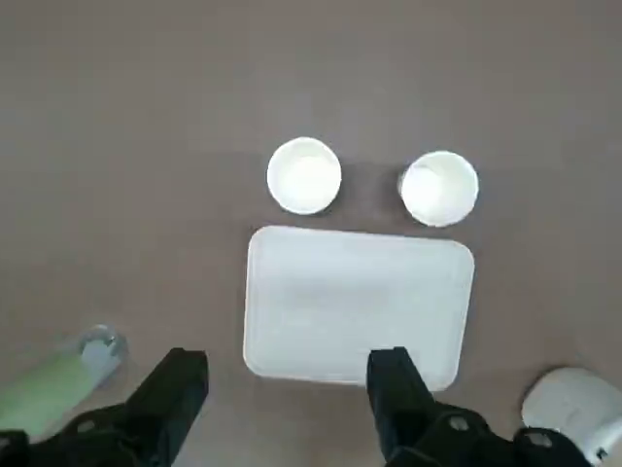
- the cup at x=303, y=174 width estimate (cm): 8
